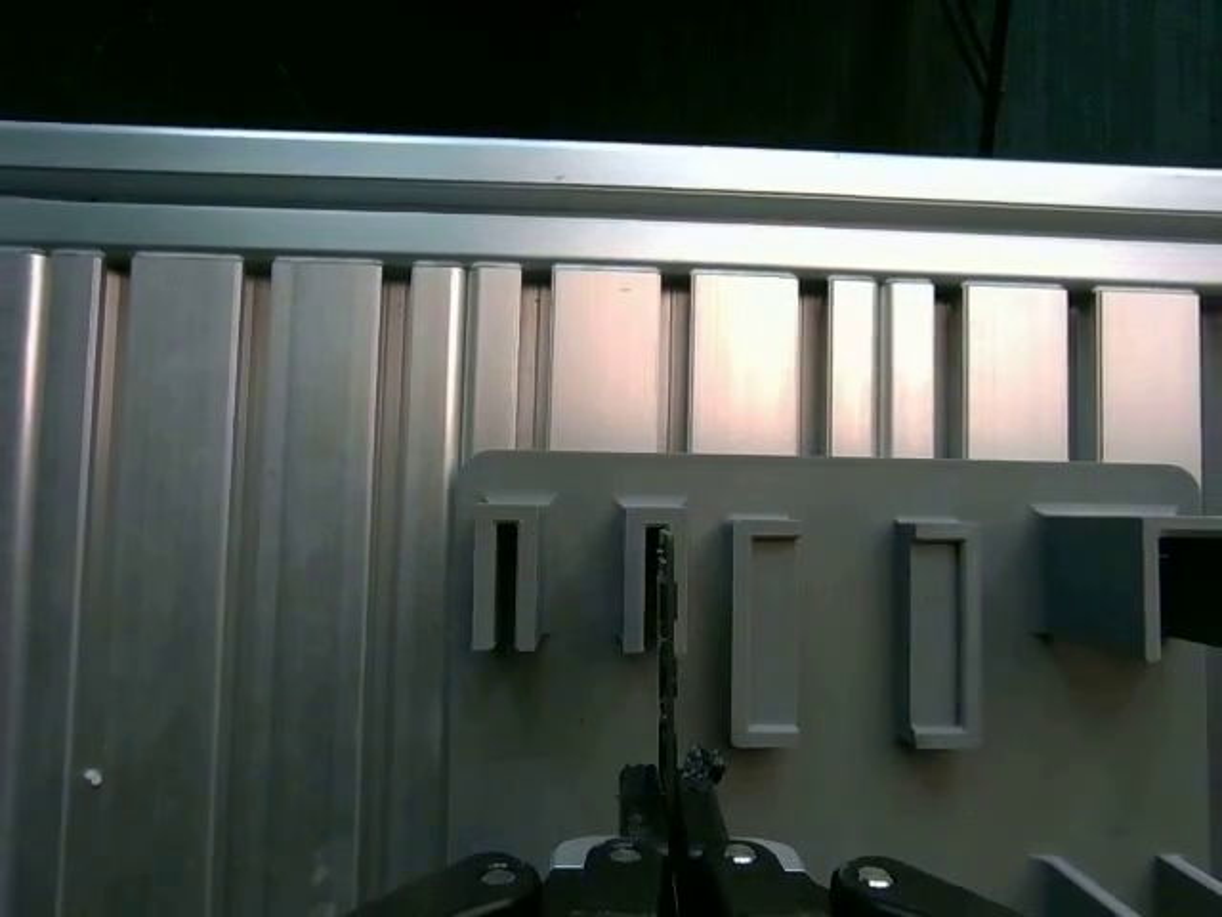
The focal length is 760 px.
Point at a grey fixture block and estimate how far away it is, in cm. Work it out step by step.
Location: (1131, 572)
Opposite edges: (1129, 507), (1129, 656)
Size in pixels = 656 - 507 = 149 px
True size ≈ 3.5 cm
Distance from the camera = focal length * true size / size in pixels = 760 * 3.5 / 149 = 17.9 cm
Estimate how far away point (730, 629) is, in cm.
20.2
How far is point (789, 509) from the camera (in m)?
0.205
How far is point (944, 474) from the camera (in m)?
0.207
